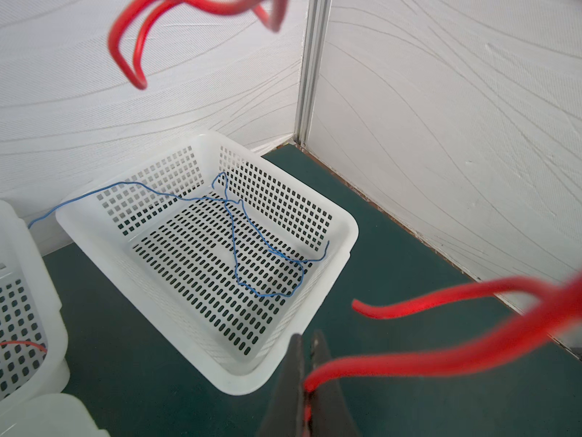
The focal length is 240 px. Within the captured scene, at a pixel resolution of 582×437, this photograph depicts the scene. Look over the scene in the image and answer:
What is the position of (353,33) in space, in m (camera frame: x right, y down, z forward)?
(0.125, -0.343, 0.468)

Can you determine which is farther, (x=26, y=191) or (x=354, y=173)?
(x=354, y=173)

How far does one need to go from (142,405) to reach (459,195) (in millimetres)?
576

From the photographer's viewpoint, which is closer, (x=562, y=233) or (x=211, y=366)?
(x=211, y=366)

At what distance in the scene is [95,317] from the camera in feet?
1.167

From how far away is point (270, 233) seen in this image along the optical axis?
1.511 feet

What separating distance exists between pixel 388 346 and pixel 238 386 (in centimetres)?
23.7

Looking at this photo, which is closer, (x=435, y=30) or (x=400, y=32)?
(x=435, y=30)

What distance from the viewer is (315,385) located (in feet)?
0.238

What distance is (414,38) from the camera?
394 mm

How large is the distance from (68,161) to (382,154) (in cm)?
55.7

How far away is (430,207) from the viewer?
51.0 cm

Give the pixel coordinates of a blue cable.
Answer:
(238, 235)

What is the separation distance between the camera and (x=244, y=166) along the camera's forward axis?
1.479 ft

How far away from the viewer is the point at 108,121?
1.204ft

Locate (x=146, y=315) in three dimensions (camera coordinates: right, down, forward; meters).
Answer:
(-0.147, 0.092, 0.261)

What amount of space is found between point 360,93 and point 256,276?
411mm

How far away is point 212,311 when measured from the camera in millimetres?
367
